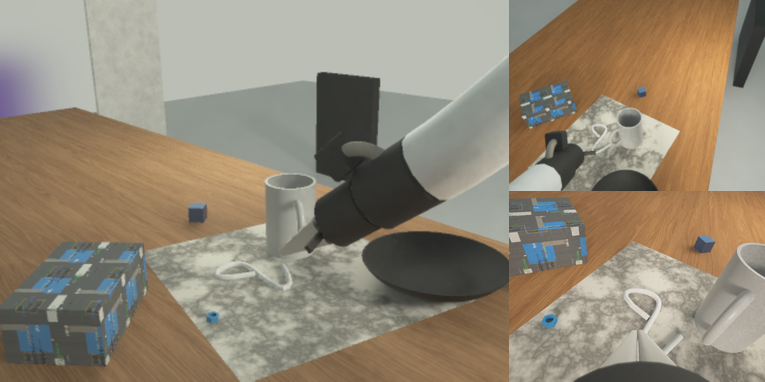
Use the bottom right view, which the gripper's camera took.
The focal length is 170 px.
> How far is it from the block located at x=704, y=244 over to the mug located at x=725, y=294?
Around 19.1 cm
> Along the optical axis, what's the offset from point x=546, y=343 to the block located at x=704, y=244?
Around 15.3 cm
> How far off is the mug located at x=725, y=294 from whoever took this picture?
Around 16.2 cm
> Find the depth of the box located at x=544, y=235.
Around 21.1 cm
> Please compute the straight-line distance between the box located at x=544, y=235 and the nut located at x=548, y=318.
Around 10.2 cm
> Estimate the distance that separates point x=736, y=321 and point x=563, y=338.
Around 17.2 cm
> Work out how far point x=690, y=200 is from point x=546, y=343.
Around 59.0 cm
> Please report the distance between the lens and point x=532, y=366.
Around 15.6 cm
